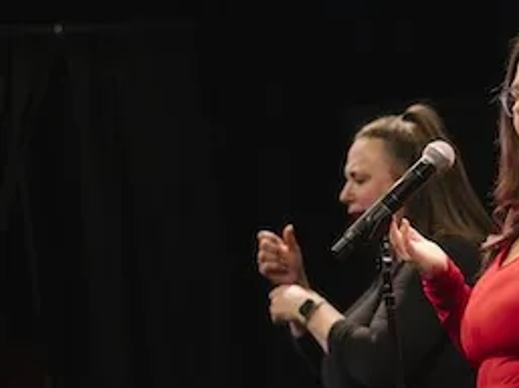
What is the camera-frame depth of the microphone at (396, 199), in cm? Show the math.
Opposite edges: (450, 144), (343, 257)
True size across the view: about 22.0 cm
Size in pixels = sqrt((450 - 343)^2 + (257 - 144)^2) = 156 px
Focal length: about 3330 px
Distance from the camera = focal length * true size / size in pixels = 3330 * 22.0 / 156 = 469.6 cm
